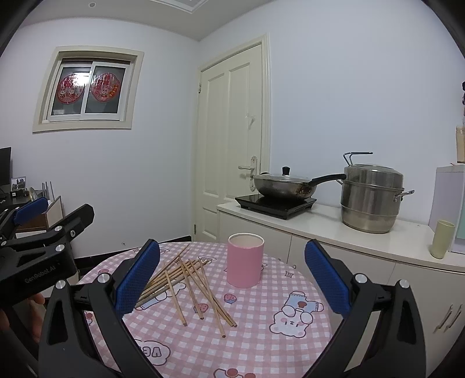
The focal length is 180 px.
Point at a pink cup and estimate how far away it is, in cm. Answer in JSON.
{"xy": [246, 260], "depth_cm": 35.0}
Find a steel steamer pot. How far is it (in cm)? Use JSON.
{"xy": [370, 201], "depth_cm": 47.8}
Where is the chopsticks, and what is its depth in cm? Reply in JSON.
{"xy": [189, 285], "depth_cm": 35.1}
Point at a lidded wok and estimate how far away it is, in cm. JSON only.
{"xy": [283, 185], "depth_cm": 72.2}
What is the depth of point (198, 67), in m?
1.689
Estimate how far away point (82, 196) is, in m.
1.159
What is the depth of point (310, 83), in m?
0.901
